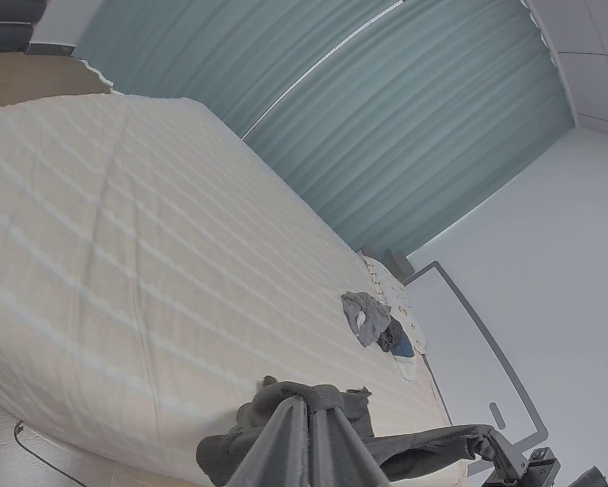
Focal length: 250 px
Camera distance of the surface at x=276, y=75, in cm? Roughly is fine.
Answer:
149 cm
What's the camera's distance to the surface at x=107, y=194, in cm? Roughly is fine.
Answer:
39 cm
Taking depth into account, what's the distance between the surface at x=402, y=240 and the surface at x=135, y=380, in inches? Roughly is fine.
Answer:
86 in
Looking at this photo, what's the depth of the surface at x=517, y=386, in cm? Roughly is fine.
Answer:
85 cm
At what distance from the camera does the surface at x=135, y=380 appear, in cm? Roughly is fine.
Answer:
24 cm
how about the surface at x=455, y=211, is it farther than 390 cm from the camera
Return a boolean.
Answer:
false
